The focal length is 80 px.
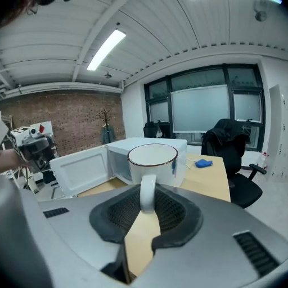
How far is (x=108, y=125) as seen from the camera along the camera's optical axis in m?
3.099

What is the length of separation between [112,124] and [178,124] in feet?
8.409

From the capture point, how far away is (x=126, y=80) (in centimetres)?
290.6

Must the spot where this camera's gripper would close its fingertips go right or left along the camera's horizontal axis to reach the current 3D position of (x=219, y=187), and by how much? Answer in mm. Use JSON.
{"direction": "right", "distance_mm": 445}

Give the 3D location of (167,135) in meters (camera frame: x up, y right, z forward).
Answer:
(0.317, 0.846, 3.010)

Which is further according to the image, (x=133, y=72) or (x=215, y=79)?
(x=133, y=72)

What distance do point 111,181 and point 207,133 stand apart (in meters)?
1.054

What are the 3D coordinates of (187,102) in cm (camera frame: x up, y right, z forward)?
(127.4, 131.2, 224.3)

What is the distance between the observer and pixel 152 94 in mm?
2929

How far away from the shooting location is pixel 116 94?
3.338 metres

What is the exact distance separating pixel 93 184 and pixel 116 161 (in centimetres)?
22.9

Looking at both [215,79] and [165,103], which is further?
[165,103]

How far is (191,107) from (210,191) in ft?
8.321

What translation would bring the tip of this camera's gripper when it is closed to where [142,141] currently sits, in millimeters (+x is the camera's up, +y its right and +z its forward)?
(69, -8, 474)

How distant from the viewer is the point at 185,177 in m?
0.532

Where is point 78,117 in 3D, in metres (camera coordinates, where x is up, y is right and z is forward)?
(0.884, -2.197, 2.403)

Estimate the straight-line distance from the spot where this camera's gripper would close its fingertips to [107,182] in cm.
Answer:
57.1

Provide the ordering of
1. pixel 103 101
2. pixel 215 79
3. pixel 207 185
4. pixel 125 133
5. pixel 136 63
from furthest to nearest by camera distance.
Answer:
pixel 125 133, pixel 103 101, pixel 136 63, pixel 215 79, pixel 207 185

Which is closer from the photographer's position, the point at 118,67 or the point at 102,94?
the point at 118,67

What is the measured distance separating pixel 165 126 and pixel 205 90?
5.563 ft

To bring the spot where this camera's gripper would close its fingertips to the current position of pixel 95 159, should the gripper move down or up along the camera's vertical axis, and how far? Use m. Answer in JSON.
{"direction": "down", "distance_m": 0.049}

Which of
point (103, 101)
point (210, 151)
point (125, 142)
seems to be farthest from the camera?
point (103, 101)

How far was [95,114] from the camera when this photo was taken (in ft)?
9.267

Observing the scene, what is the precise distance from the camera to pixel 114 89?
2.853m

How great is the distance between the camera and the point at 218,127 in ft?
2.486

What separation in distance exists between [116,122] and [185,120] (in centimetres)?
271.6

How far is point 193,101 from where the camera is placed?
2.127 metres
